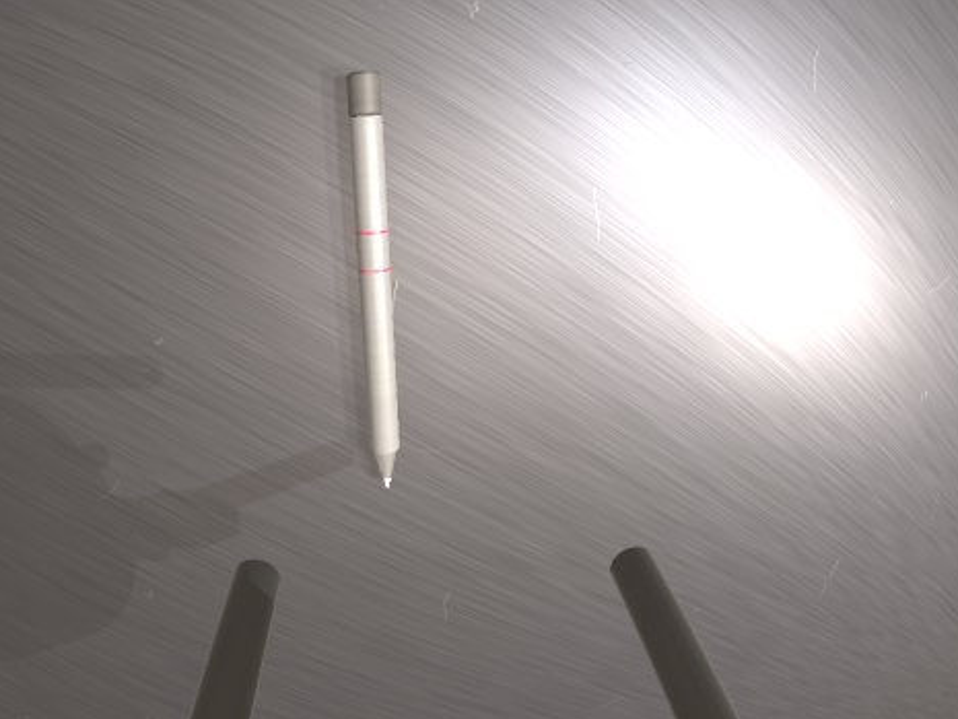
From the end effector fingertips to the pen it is 0.10 m.
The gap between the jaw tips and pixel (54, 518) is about 0.19 m.
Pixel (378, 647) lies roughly 0.16 m from the fingertips.
